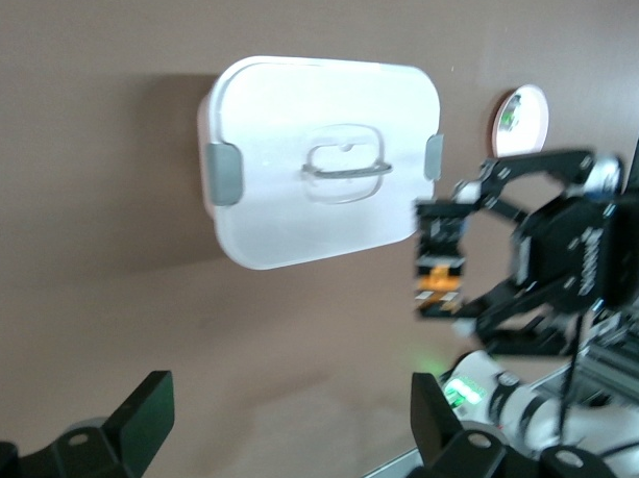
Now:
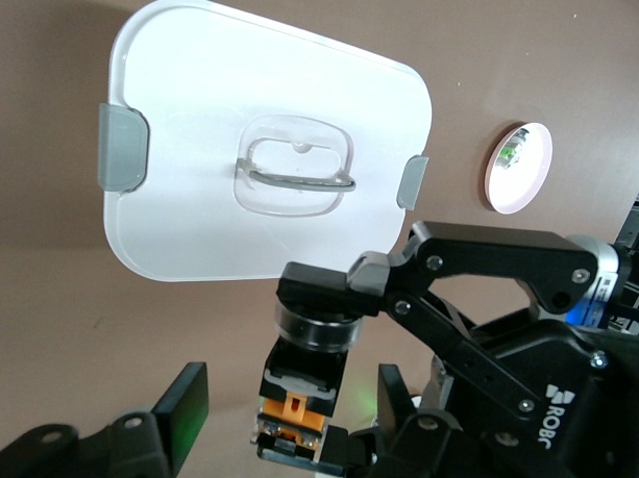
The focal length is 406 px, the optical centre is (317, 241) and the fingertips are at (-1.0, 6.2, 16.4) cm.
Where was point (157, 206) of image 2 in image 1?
[254, 211]
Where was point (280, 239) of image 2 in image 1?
[342, 221]
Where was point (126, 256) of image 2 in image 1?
[237, 253]
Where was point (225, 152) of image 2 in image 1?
[293, 162]
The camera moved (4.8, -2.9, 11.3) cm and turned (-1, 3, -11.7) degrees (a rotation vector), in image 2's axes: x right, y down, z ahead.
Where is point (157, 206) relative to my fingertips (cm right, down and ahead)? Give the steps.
Match in image 1: (254, 211)
Lens distortion: small
With the camera's turn undone = (254, 211) rotated by (1, -3, 11.7) degrees = (240, 189)
Shift in x = 240 - 157 = 83 px
Pixels from centre = 240 - 317 = -77 px
Depth = (focal length * move right - pixels from centre * move ahead) / shift = (406 * 4.8 - (-77) * 11.3) / 83 = (1948.8 - (-870.1)) / 83 = 2818.9 / 83 = 34.0 cm
Right of the camera = (x - centre x) * depth / focal length = (157 - 317) * 34.0 / 406 = -13.4 cm
Down from the camera = (y - centre y) * depth / focal length = (206 - 241) * 34.0 / 406 = -2.9 cm
Offset = (right, down, depth) - fingertips = (-13.4, -2.9, 34.0) - (-1.0, 6.2, 16.4) = (-12.4, -9.1, 17.6) cm
Between the fingers? no
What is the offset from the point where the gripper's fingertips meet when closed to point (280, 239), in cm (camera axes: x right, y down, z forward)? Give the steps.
Match in image 1: (342, 221)
Lens distortion: small
With the camera's turn undone = (342, 221) rotated by (1, -3, 11.7) degrees = (325, 217)
Shift in x = 325 - 280 = 45 px
Pixels from centre = 325 - 317 = 8 px
Depth = (focal length * move right - pixels from centre * move ahead) / shift = (406 * 4.8 - 8 * 11.3) / 45 = (1948.8 - 90.4) / 45 = 1858.4 / 45 = 41.3 cm
Right of the camera = (x - centre x) * depth / focal length = (280 - 317) * 41.3 / 406 = -3.8 cm
Down from the camera = (y - centre y) * depth / focal length = (239 - 241) * 41.3 / 406 = -0.2 cm
Offset = (right, down, depth) - fingertips = (-3.8, -0.2, 41.3) - (-1.0, 6.2, 16.4) = (-2.8, -6.4, 24.9) cm
Between the fingers? no
